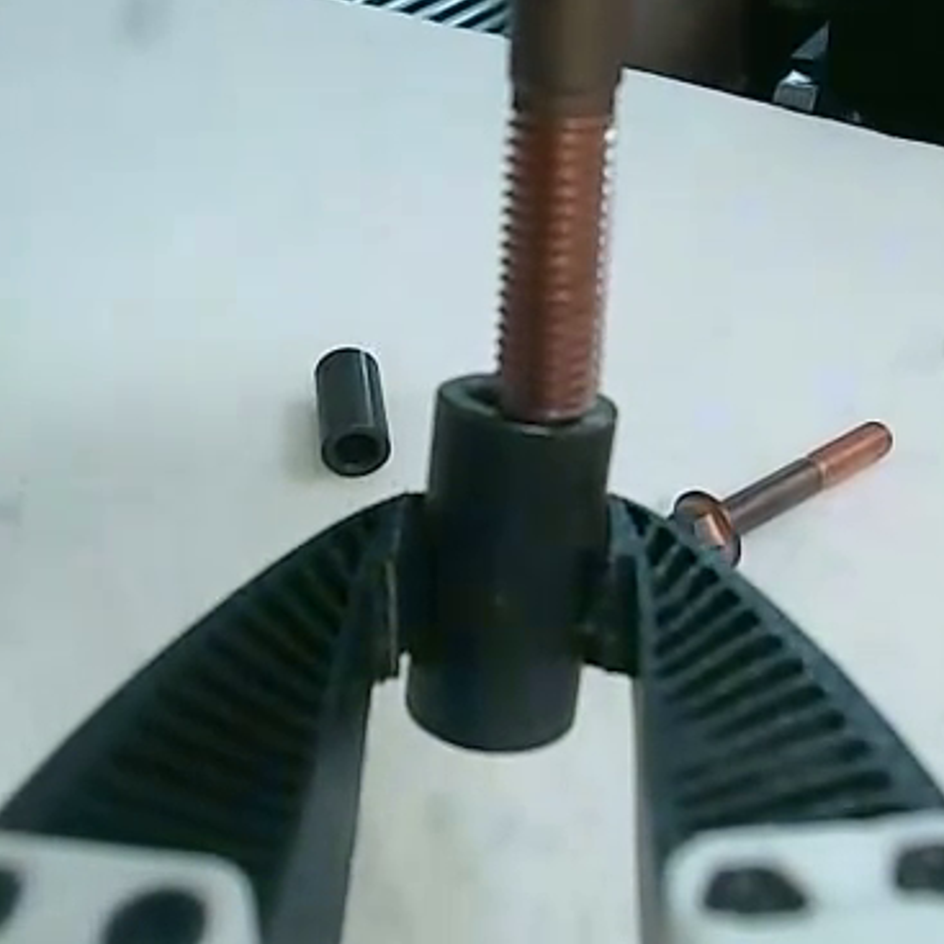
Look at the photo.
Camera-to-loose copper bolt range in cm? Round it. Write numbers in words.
Twenty-nine centimetres.

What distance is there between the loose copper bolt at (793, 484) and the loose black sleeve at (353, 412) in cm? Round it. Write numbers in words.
Twelve centimetres.

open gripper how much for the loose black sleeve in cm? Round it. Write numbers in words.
Two centimetres.

